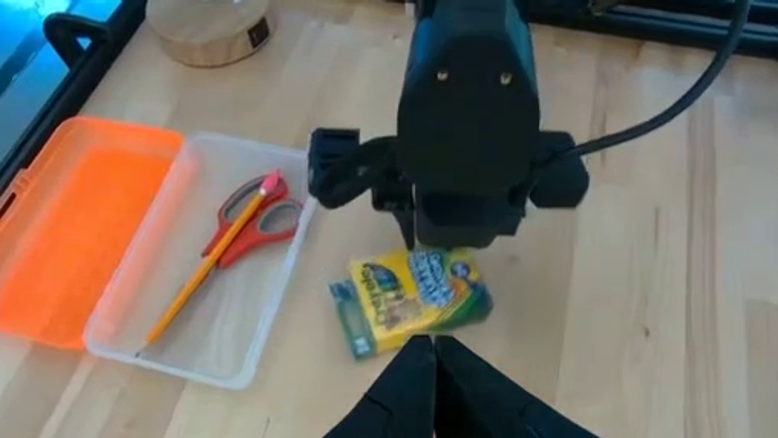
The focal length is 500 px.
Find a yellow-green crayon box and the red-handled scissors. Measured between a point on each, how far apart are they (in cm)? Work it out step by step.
Yellow-green crayon box: pixel (412, 291), depth ~ 40.8 cm
Red-handled scissors: pixel (273, 227), depth ~ 44.5 cm
Offset in the image plane ~ 13.5 cm
Depth offset = 44.5 - 40.8 = 3.7 cm
Total distance = sqrt(offset in the image plane**2 + depth offset**2) = sqrt(13.5**2 + 3.7**2) = 14.0 cm
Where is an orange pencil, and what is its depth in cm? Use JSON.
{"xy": [273, 178], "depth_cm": 46.1}
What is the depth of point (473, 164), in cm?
22.5
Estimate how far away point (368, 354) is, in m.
0.40
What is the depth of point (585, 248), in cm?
43.5
